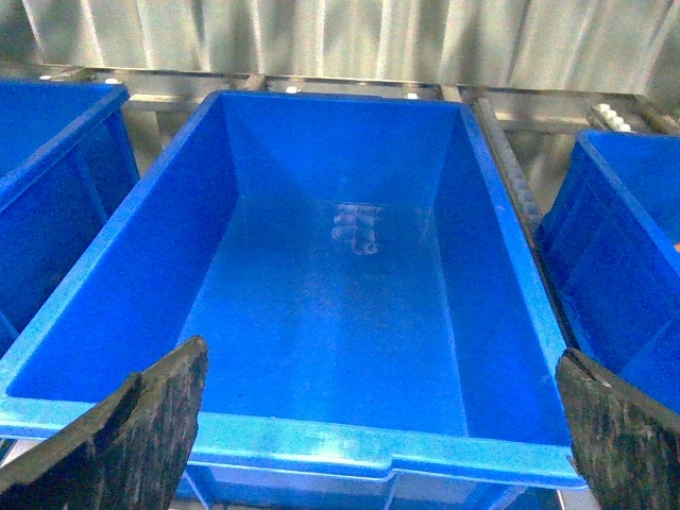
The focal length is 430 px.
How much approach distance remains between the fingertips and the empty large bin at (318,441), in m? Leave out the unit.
0.062
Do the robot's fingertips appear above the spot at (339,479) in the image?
yes
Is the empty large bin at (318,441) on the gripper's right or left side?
left
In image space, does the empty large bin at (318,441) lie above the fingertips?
no
